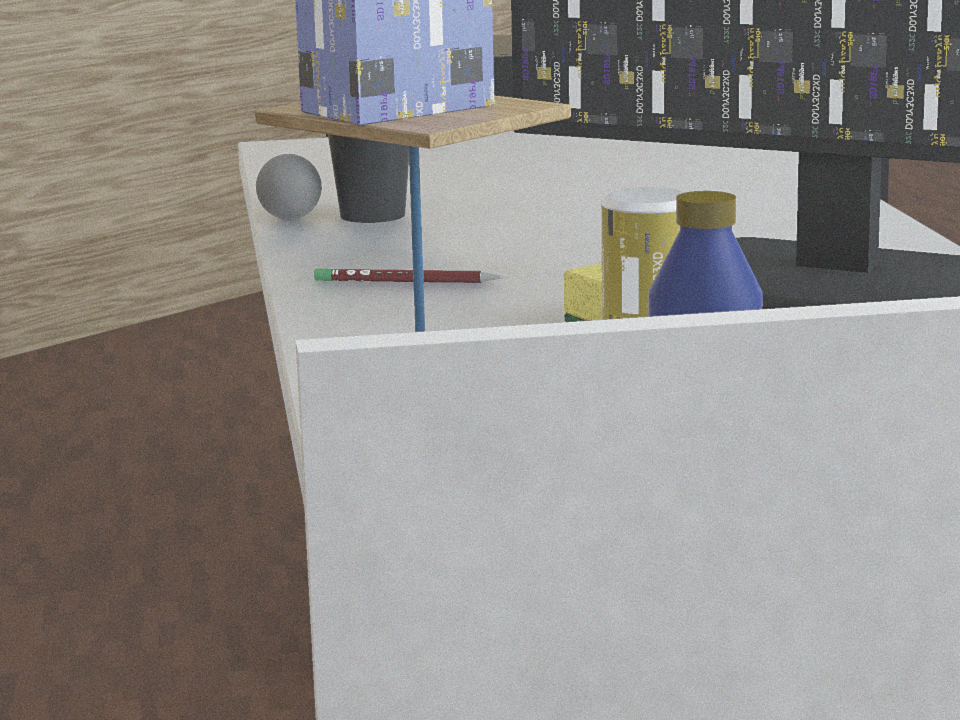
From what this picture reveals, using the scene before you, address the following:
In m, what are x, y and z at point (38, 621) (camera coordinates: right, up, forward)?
(-0.648, -0.384, 2.910)

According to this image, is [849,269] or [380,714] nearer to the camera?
[380,714]

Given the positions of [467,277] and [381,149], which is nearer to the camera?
[467,277]

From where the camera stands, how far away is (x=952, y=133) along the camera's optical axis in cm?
138.4

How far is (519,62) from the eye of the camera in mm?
1528

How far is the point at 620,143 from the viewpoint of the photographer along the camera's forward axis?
202.3cm

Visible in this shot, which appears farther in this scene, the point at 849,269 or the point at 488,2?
the point at 849,269

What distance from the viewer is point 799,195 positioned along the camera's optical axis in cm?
146.0

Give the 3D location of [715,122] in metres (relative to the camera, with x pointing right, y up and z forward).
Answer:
(0.174, 0.175, 1.465)

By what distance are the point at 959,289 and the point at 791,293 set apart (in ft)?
0.388

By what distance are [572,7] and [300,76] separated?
0.413m

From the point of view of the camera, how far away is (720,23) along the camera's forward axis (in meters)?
1.442

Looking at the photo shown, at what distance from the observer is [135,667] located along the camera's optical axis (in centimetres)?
275.2

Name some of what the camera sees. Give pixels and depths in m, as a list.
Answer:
- ball (288,186): 1.684 m

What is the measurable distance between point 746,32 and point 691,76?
0.178 feet

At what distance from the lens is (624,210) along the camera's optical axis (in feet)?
3.670

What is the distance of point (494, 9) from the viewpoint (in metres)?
5.139

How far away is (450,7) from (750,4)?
386 mm
